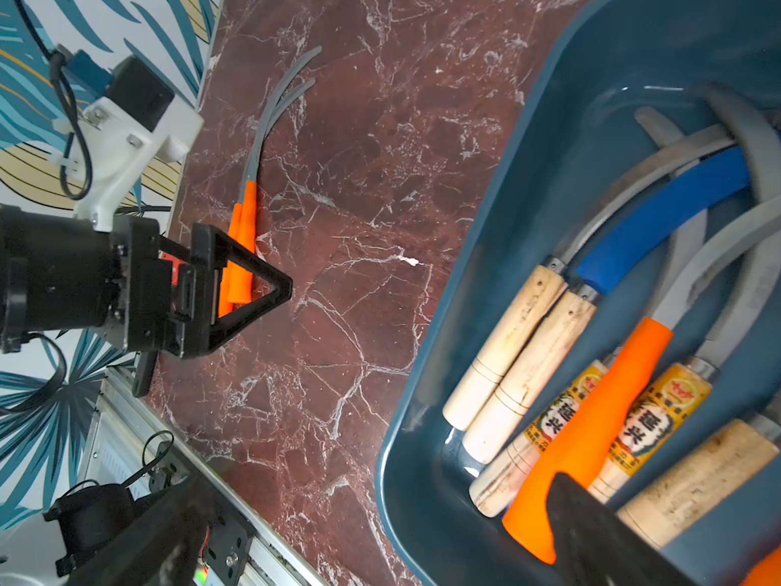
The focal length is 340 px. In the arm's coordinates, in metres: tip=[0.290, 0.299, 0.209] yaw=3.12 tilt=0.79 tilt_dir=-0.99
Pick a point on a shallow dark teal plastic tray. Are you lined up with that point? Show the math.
Shallow dark teal plastic tray: at (636, 51)
Where the gripper would land if lowered straight down: (494, 410)
Offset right in the picture ≈ 0.099 m
Offset up in the picture ≈ 0.208 m
Picture right, in the arm's axes = (cos(yaw), sin(yaw)) = (cos(3.12), sin(3.12)) = (-1.000, 0.022)
Picture up, in the arm's axes = (-sin(yaw), cos(yaw)) = (-0.022, -1.000)
Move = offset right × picture right + offset up × picture up = 0.099 × (-1.000, 0.022) + 0.208 × (-0.022, -1.000) = (-0.104, -0.206) m
Target = tip + move = (0.290, 0.299) + (-0.104, -0.206) = (0.186, 0.093) m
Length of the move = √((-0.104)² + (-0.206)²) = 0.231 m
Lined up (within 0.02 m)? 0.231 ≥ 0.02, so no
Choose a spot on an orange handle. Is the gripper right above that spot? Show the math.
Orange handle: at (576, 455)
Where the gripper would land if lowered straight down: (494, 410)
Offset right in the picture ≈ 0.048 m
Offset up in the picture ≈ -0.018 m
Picture right, in the arm's axes = (cos(yaw), sin(yaw)) = (cos(3.12), sin(3.12)) = (-1.000, 0.022)
Picture up, in the arm's axes = (-sin(yaw), cos(yaw)) = (-0.022, -1.000)
Move = offset right × picture right + offset up × picture up = 0.048 × (-1.000, 0.022) + (-0.018) × (-0.022, -1.000) = (-0.048, 0.019) m
Target = tip + move = (0.290, 0.299) + (-0.048, 0.019) = (0.242, 0.318) m
Length of the move = √((-0.048)² + 0.019²) = 0.052 m
Lined up (within 0.02 m)? 0.052 ≥ 0.02, so no
